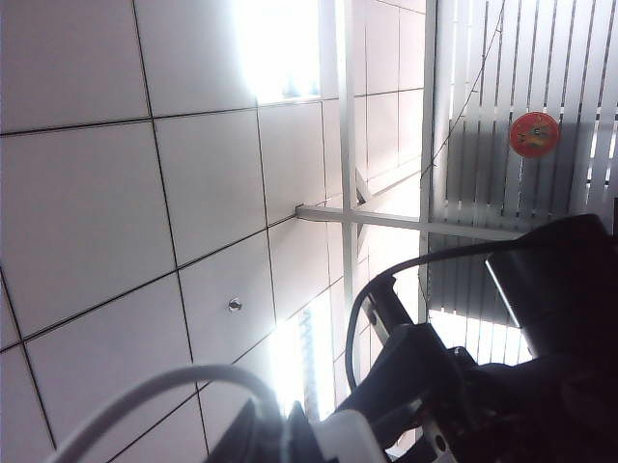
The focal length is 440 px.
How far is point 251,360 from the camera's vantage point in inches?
82.40

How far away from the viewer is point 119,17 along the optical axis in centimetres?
135.2

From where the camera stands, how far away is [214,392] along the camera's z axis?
191.4 cm

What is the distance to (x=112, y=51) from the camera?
134.8cm

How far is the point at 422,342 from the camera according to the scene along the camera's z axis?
0.588 ft

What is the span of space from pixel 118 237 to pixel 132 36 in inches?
25.40

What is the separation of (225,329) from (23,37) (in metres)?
1.267

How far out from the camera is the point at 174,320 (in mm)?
1677

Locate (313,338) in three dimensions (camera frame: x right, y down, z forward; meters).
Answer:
(-0.024, 0.610, 2.533)

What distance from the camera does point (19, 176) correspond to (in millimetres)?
1180

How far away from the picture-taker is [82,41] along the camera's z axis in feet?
4.163

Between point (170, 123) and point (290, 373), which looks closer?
point (170, 123)

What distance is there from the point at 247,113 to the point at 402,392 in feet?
5.964

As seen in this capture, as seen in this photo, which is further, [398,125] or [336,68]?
[398,125]

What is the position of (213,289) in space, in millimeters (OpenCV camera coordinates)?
(-432, 239, 1831)

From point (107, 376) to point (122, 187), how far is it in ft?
2.081

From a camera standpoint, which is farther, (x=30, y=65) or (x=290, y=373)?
(x=290, y=373)
